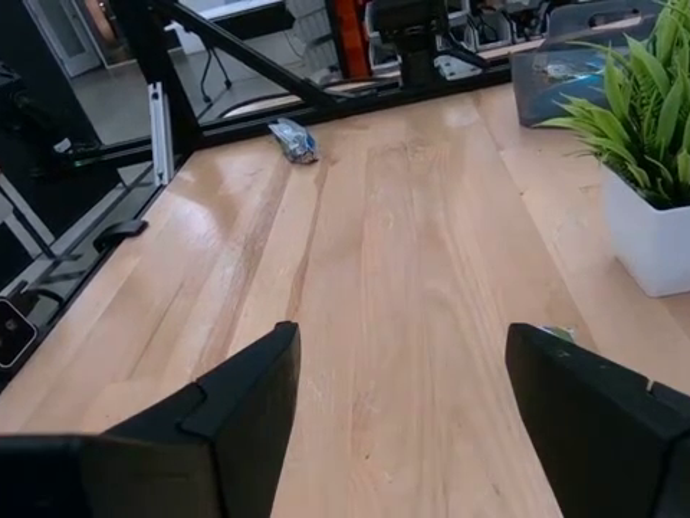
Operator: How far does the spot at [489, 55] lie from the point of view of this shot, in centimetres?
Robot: 69.7 centimetres
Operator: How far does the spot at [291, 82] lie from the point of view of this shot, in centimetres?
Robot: 66.0 centimetres
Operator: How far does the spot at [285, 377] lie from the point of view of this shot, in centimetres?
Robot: 8.9 centimetres
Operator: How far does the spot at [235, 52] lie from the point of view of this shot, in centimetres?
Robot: 64.1 centimetres
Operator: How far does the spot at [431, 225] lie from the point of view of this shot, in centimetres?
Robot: 39.9 centimetres
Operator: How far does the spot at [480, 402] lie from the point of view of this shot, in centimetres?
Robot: 24.8 centimetres
